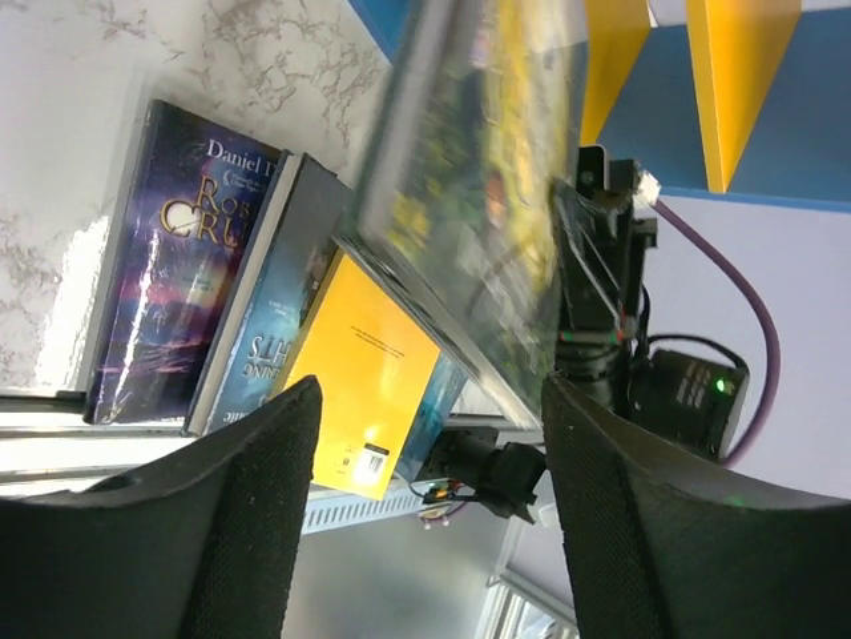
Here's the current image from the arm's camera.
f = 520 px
If each object's y is its pixel distance from the top edge of the image, which is farther from zero, the fantasy book at (447, 225) or the yellow book at (370, 358)? The yellow book.
In a depth map coloured red for near and blue for far, would the fantasy book at (447, 225) be bluer than the yellow book at (370, 358)? No.
To grab the dark cover at (202, 176), should the gripper move toward the right or left side of the image? Left.
Which statement about distance from the camera is true: the fantasy book at (447, 225) is nearer or the yellow book at (370, 358) is nearer? The fantasy book is nearer.
